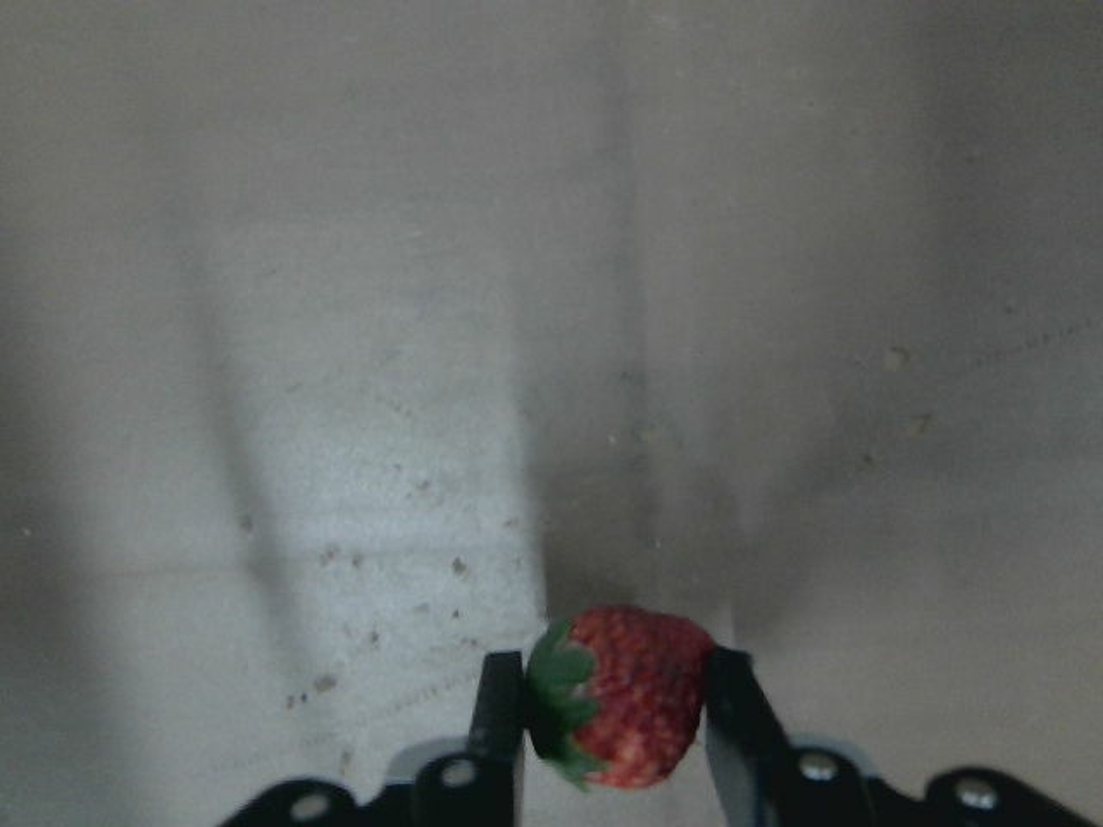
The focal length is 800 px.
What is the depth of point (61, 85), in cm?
18.1
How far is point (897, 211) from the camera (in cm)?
17.1
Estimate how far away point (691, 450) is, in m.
0.183
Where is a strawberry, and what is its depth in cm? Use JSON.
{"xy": [614, 676], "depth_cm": 14.6}
